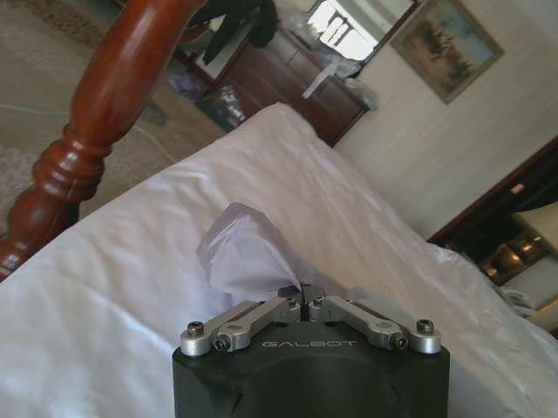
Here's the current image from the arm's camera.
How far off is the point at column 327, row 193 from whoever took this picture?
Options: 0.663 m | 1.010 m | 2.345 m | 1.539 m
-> 1.010 m
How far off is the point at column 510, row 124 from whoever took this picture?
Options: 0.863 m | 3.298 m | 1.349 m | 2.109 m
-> 3.298 m
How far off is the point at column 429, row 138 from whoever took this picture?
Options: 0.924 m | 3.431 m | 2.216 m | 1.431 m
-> 3.431 m
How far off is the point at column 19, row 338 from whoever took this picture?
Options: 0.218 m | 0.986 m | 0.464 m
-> 0.218 m
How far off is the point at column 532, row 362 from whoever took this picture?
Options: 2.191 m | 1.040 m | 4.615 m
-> 1.040 m
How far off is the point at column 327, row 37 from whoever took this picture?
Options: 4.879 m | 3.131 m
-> 3.131 m
